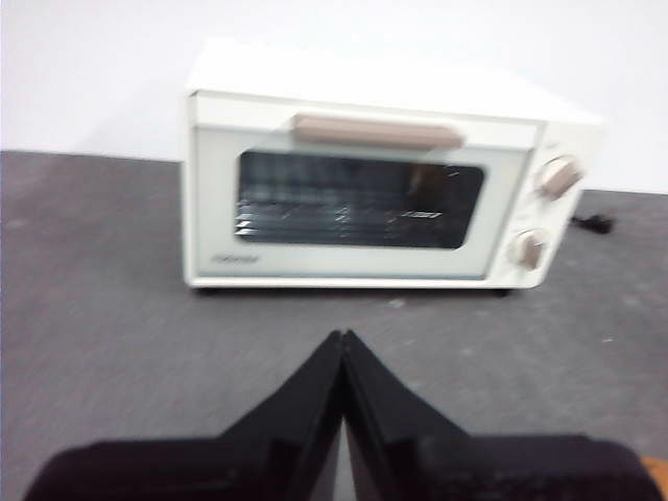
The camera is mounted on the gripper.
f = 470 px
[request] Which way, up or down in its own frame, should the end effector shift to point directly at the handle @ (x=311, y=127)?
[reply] Up
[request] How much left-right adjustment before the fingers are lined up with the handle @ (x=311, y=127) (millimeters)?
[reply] Left by 24 millimeters
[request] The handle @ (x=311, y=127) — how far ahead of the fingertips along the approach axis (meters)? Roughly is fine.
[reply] 0.26 meters
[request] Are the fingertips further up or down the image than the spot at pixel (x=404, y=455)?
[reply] Up
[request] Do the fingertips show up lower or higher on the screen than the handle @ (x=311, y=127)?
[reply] Lower
